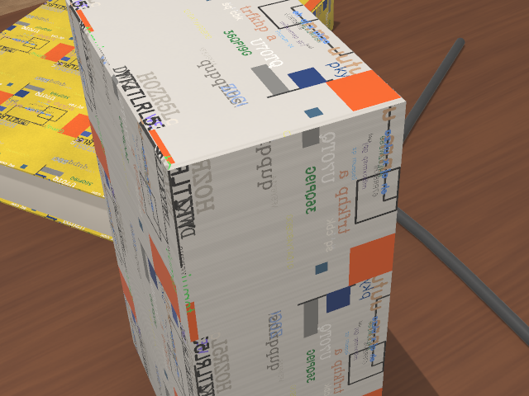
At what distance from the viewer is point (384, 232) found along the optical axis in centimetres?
24.8

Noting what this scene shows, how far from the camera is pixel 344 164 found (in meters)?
0.225

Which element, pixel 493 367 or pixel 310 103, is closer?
pixel 310 103

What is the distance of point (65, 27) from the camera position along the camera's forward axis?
0.541 meters

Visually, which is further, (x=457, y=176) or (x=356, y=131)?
(x=457, y=176)

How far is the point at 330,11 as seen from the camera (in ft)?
1.883

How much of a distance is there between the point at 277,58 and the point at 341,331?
0.286 feet

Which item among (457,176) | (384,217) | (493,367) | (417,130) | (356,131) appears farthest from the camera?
(417,130)

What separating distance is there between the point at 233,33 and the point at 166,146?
56 millimetres

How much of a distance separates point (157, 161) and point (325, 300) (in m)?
0.074

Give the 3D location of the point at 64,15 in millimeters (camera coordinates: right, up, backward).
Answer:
(-129, 117, -554)

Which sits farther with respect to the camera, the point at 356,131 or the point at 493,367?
the point at 493,367

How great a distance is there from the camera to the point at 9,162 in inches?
17.08

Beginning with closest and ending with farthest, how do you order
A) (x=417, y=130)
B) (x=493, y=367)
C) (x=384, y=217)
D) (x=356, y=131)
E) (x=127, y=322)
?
(x=356, y=131) < (x=384, y=217) < (x=493, y=367) < (x=127, y=322) < (x=417, y=130)

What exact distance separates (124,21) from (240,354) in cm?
10.5

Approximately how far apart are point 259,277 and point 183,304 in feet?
0.072

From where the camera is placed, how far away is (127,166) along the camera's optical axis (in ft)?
0.831

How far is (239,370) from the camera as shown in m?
0.257

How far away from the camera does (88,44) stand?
0.836 feet

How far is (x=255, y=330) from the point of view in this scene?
0.818 ft

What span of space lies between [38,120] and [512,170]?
25.5 cm

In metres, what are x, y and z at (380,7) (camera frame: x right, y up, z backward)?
(0.082, 0.134, -0.608)

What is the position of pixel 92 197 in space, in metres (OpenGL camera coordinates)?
(-0.083, 0.000, -0.418)
